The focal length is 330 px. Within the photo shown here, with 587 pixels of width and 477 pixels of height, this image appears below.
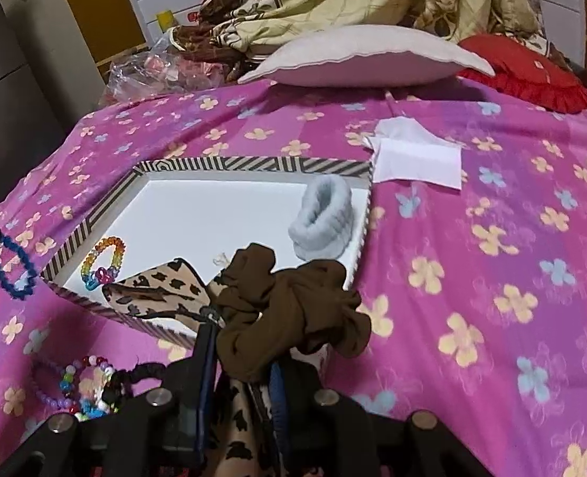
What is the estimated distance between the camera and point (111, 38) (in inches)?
42.22

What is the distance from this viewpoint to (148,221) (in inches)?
14.92

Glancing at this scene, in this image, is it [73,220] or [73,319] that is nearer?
[73,319]

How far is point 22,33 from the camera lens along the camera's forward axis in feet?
3.35

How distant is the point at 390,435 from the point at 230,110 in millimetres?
585

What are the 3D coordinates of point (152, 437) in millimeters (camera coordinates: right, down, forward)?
(-31, 47, 60)

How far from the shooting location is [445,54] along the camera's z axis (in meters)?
0.42

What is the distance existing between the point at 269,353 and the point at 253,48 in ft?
2.98

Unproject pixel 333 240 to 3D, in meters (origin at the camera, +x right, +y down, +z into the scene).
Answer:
(0.034, 0.002, 0.278)

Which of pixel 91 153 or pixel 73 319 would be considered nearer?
pixel 73 319

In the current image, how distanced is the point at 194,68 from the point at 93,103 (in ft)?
3.27

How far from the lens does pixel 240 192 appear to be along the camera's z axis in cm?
38.5

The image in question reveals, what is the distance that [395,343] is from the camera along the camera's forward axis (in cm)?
22.5

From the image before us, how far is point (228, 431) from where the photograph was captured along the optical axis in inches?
3.48

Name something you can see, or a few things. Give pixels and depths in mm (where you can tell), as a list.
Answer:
- black hair tie (139, 374)
- red cushion (525, 76)
- brown scrunchie (287, 308): 100 mm

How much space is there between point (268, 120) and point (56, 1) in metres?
1.51

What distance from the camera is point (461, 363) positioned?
201 millimetres

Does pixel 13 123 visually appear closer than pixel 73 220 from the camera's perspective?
No
